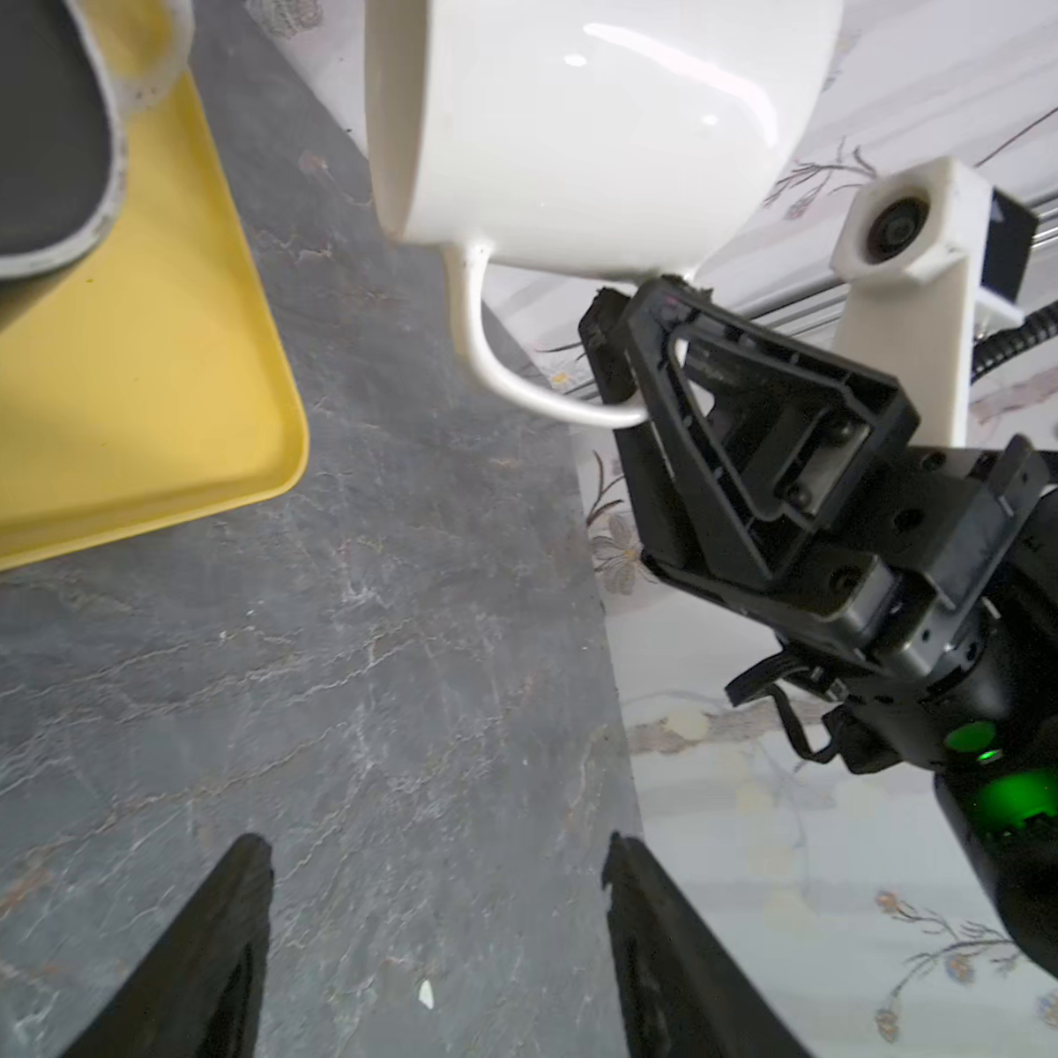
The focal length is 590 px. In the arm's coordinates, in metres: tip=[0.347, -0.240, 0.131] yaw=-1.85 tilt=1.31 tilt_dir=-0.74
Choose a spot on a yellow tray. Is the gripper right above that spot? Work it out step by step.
Yellow tray: pixel (122, 420)
Going straight down, the gripper lands at: (20, 892)
Gap right in the image ≈ -0.019 m (as if seen from straight overhead; perspective puts the point's pixel right of the landing spot)
Gap up in the image ≈ 0.128 m
Image right, in the arm's axes = (cos(yaw), sin(yaw)) = (cos(-1.85), sin(-1.85)) = (-0.276, -0.961)
Image up, in the arm's axes = (-sin(yaw), cos(yaw)) = (0.961, -0.276)
Move = gap right × image right + gap up × image up = -0.019 × (-0.276, -0.961) + 0.128 × (0.961, -0.276) = (0.128, -0.017) m
New position = tip + move = (0.347, -0.240) + (0.128, -0.017) = (0.475, -0.257) m
Length of the move = √(0.128² + (-0.017)²) = 0.129 m
Lined up (within 0.02 m)? 0.129 ≥ 0.02, so no
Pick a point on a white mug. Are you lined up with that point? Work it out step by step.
White mug: pixel (580, 134)
Going straight down, the gripper lands at: (20, 892)
Gap right in the image ≈ -0.026 m (as if seen from straight overhead; perspective puts the point's pixel right of the landing spot)
Gap up in the image ≈ 0.117 m
Image right, in the arm's axes = (cos(yaw), sin(yaw)) = (cos(-1.85), sin(-1.85)) = (-0.276, -0.961)
Image up, in the arm's axes = (-sin(yaw), cos(yaw)) = (0.961, -0.276)
Move = gap right × image right + gap up × image up = -0.026 × (-0.276, -0.961) + 0.117 × (0.961, -0.276) = (0.120, -0.007) m
New position = tip + move = (0.347, -0.240) + (0.120, -0.007) = (0.467, -0.247) m
Length of the move = √(0.120² + (-0.007)²) = 0.120 m
Lined up (within 0.02 m)? 0.120 ≥ 0.02, so no
